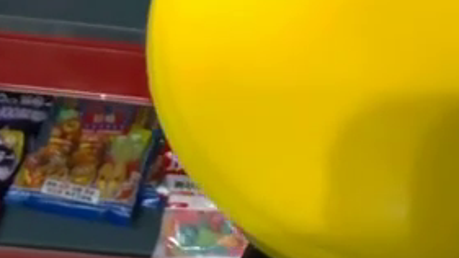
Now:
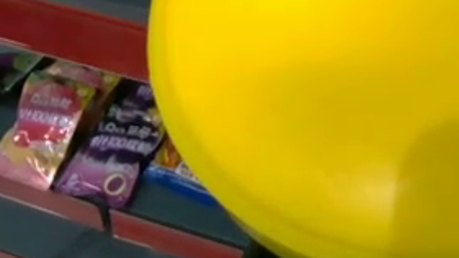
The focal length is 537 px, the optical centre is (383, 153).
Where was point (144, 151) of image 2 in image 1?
[1, 175]
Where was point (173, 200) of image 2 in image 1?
[47, 221]
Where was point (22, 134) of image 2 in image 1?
out of view
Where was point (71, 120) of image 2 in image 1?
out of view
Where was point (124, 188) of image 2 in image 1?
out of view
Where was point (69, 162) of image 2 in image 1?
out of view
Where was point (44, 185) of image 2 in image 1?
out of view
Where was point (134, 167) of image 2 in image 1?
out of view
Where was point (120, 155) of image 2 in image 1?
out of view
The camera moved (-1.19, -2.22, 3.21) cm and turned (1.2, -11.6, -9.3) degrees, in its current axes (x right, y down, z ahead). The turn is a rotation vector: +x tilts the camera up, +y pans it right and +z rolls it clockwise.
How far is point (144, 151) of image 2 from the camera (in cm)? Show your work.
In image 1: (1, 175)
Lens distortion: small
Without the rotation = (1, 175) rotated by (-1.2, 11.6, 9.3) degrees = (146, 136)
Disparity in y = 136 − 151 = -15 px
Pixels from centre = 136 − 153 = -17 px
Depth = (focal length × move down − pixels from centre × move ahead) / disparity = (537 × (-2.22) − (-17) × 3.21) / (-15) = (-1192.14 − (-54.57)) / (-15) = -1137.57 / (-15) = 75.8 cm
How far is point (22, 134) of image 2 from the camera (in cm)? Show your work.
In image 1: out of view, so can't triangulate
Depth by eye ≈ 78.5 cm
